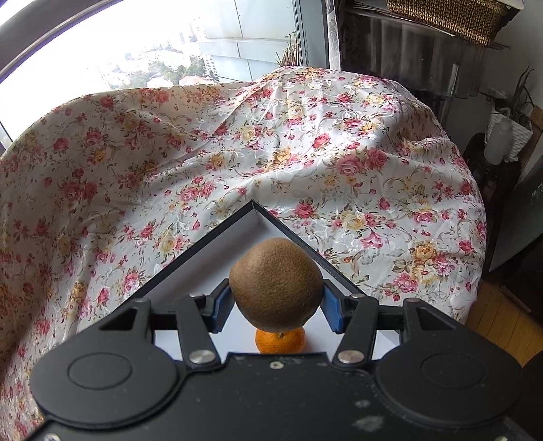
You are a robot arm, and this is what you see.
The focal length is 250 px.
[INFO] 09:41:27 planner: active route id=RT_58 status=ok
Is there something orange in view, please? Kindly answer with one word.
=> Yes
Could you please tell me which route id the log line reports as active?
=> The active route id is RT_58.
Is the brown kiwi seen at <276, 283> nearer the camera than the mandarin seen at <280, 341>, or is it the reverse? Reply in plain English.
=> The brown kiwi is in front.
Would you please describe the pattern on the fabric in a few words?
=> Small red and yellow flowers
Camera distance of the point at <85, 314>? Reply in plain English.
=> 26.1 centimeters, roughly.
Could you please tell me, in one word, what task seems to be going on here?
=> Grasping
